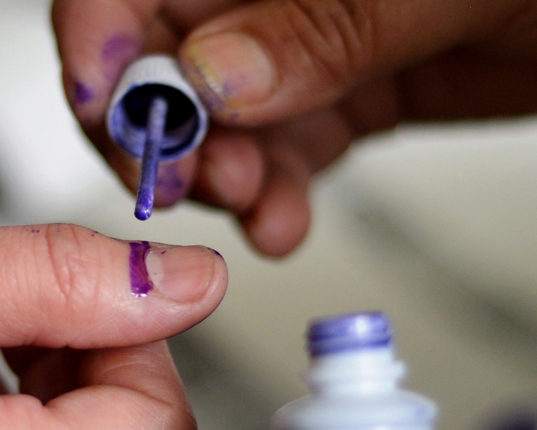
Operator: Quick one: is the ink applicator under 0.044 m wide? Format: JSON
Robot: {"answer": true}
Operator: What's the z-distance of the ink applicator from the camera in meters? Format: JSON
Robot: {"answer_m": 0.151}
